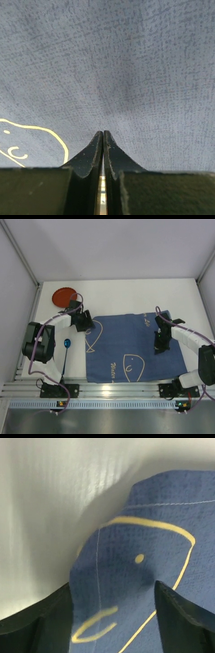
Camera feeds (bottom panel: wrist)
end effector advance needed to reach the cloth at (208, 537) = 0.048 m.
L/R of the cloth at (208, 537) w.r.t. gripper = Right.
